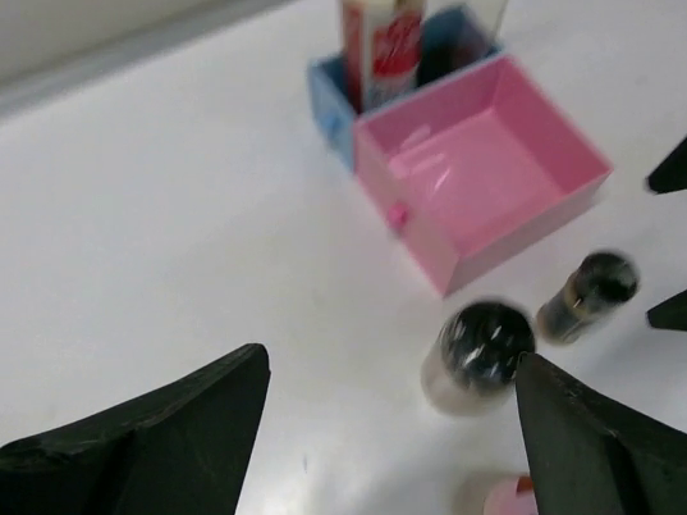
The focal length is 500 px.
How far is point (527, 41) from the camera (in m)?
0.566
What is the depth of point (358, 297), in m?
0.432
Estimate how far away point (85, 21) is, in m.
0.492
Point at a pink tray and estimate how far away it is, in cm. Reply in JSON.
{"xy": [473, 165], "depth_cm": 49.1}
